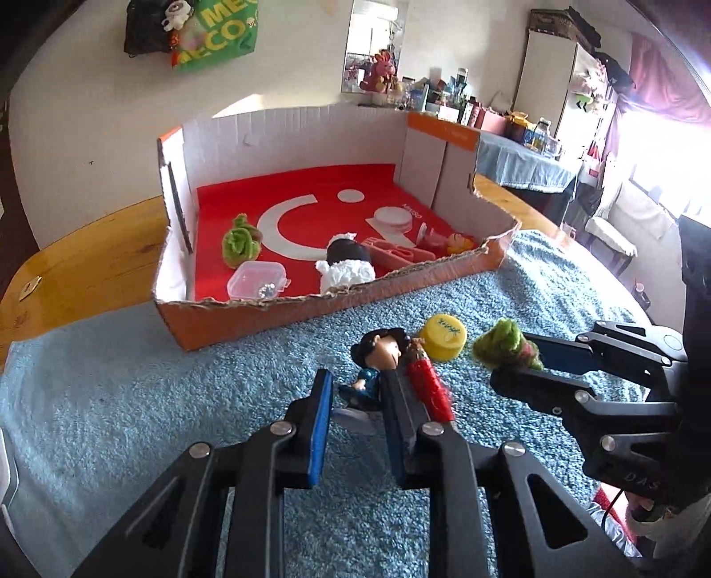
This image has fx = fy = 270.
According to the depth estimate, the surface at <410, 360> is 15.0 cm from the camera.
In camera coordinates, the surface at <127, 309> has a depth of 16.5 cm.
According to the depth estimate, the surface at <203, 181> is 24.5 cm from the camera.
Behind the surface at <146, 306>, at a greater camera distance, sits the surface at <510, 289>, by 5.1 cm.
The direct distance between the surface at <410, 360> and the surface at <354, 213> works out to 18.9 cm.
